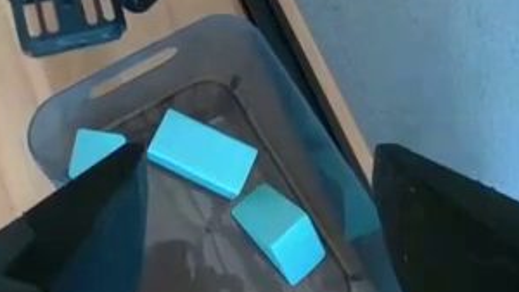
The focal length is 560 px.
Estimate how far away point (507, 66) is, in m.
1.313
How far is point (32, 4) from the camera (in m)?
0.280
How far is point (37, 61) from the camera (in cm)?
38.8
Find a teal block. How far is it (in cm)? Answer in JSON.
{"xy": [269, 216], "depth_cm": 33.8}
